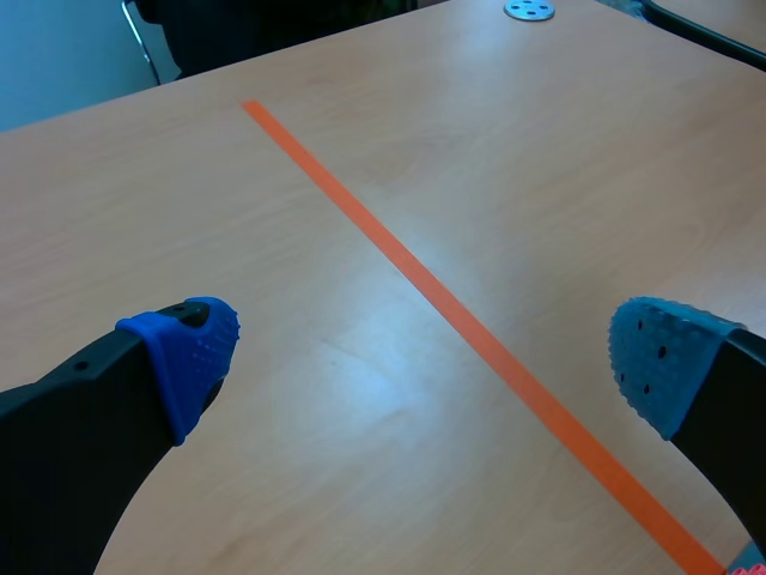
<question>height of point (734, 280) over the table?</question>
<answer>Its height is 0.0 centimeters.</answer>
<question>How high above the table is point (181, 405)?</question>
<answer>Its height is 21.0 centimeters.</answer>
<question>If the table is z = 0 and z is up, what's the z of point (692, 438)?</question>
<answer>Its height is 21.2 centimeters.</answer>
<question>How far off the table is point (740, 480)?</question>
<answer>It's 21.5 centimeters up.</answer>
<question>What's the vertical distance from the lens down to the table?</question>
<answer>The camera is at 30.0 centimeters.</answer>
